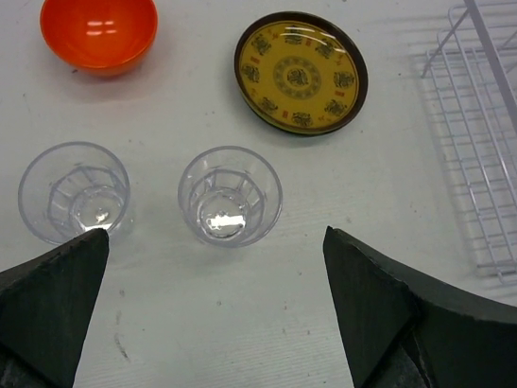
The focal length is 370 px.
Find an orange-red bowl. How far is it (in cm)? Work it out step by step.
Pixel: (99, 15)
Opposite edges: (44, 3), (153, 40)
Size in pixels = sqrt((153 - 44)^2 + (40 - 3)^2) = 115 px
Physical size: about 11.2 cm
Depth = focal length * physical size / size in pixels = 370 * 11.2 / 115 = 36.0 cm
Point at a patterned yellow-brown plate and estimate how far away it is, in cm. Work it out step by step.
Pixel: (301, 72)
Opposite edges: (235, 73), (367, 73)
Size in pixels = 367 - 235 = 132 px
Physical size: about 15.1 cm
Depth = focal length * physical size / size in pixels = 370 * 15.1 / 132 = 42.3 cm
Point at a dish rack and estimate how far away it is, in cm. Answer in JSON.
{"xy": [477, 67], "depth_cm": 46.0}
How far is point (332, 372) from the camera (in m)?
0.35
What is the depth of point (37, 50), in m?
0.40
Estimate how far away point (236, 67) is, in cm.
38.8
